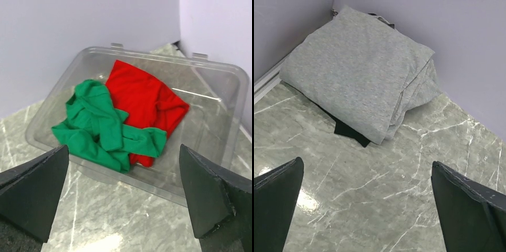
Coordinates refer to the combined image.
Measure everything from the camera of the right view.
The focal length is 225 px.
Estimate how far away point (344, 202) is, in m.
0.418
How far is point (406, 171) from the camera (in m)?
0.487
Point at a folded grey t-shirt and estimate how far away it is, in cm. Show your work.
Pixel: (360, 68)
Endpoints: (309, 34), (417, 106)
Size in pixels = √((417 - 309)² + (106 - 34)²) = 130 px
Real size ≈ 26.7 cm
Distance = focal length · real size / size in pixels = 225 · 26.7 / 130 = 46.2 cm
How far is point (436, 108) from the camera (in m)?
0.582
